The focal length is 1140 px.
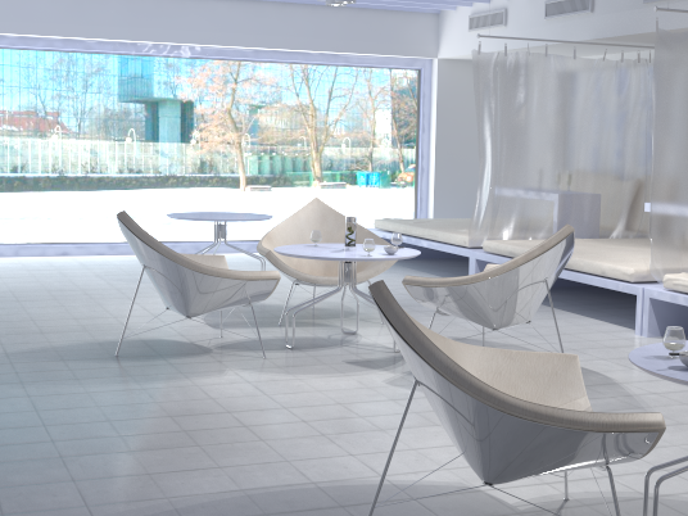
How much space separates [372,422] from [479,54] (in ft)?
15.7

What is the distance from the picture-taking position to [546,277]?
5.74m

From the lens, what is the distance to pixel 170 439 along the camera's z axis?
4.36 meters

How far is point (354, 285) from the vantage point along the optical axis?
6.38 metres

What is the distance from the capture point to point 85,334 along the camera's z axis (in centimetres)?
659

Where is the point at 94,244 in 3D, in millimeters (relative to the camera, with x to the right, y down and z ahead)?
(-2347, -127, 10786)

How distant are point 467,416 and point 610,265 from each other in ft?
14.6

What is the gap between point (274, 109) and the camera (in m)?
13.0

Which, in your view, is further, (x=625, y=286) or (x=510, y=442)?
(x=625, y=286)

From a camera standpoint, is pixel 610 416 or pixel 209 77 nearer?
pixel 610 416

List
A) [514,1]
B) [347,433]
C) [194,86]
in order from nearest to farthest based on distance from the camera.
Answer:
[347,433]
[514,1]
[194,86]

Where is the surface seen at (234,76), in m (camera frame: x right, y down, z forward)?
(-1.23, -2.03, 12.77)

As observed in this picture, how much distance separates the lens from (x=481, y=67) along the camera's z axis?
28.9ft

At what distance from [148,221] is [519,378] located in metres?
9.36

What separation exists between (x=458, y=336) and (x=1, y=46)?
18.6 feet

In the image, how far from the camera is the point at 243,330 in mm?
6823

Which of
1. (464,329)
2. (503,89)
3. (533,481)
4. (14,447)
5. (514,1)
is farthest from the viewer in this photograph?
(514,1)

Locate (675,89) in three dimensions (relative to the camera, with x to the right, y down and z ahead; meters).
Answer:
(2.00, -1.02, 6.80)

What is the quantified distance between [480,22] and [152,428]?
23.7 ft

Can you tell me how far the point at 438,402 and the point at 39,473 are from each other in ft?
5.06

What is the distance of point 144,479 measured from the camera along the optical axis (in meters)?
3.86

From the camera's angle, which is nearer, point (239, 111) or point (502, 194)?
point (502, 194)

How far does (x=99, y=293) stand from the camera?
8271mm
